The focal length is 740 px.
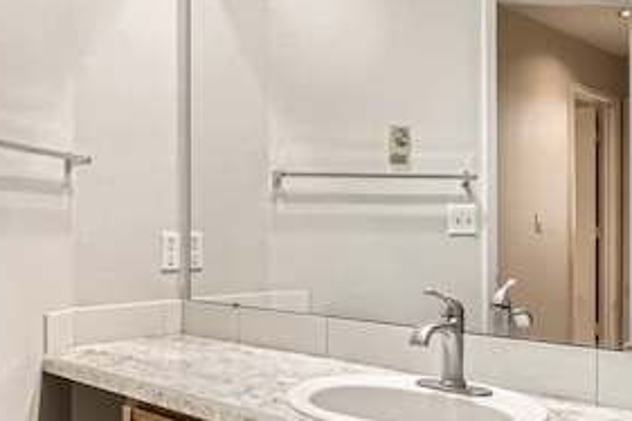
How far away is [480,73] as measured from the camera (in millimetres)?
1771

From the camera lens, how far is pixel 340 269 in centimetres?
198

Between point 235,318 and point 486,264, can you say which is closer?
point 486,264

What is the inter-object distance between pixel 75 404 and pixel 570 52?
4.95ft

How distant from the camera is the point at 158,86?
223cm

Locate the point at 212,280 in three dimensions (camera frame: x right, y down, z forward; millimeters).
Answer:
(-319, 212, 2220)

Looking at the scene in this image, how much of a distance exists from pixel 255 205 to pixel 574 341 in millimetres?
941

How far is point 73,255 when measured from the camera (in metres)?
1.97

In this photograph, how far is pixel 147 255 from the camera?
7.14ft

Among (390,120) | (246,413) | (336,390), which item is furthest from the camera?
(390,120)

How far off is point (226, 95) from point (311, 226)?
488mm

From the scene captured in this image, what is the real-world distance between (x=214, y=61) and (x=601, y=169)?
3.72 ft

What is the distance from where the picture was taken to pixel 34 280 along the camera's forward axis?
1.80 m

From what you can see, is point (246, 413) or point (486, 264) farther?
point (486, 264)

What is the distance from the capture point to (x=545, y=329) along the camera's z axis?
1634 mm

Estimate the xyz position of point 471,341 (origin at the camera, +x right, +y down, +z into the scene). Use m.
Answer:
(0.33, 0.29, 1.70)

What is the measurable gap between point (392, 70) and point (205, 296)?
862 millimetres

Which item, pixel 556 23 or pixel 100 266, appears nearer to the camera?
pixel 556 23

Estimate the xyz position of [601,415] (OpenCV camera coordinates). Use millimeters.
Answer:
(506, 374, 1450)

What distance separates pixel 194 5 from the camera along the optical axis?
7.43 ft

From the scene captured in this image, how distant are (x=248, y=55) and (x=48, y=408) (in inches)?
45.1

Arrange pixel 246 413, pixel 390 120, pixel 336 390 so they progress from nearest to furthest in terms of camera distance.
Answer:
pixel 246 413 < pixel 336 390 < pixel 390 120

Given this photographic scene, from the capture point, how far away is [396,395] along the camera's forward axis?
162 centimetres
